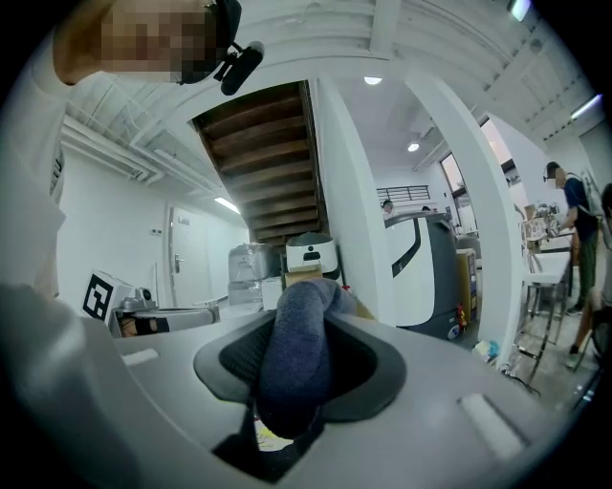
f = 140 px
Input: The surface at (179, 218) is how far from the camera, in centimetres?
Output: That's 219.4 centimetres.
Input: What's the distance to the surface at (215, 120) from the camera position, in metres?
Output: Approximately 1.179 metres.
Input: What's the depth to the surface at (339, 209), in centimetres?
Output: Somewhere near 135.4 centimetres.
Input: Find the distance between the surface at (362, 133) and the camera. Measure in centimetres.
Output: Close to 445.8 centimetres.
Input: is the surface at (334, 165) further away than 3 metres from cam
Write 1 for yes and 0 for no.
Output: 0
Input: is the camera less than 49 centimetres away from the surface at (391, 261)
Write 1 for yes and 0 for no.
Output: 0
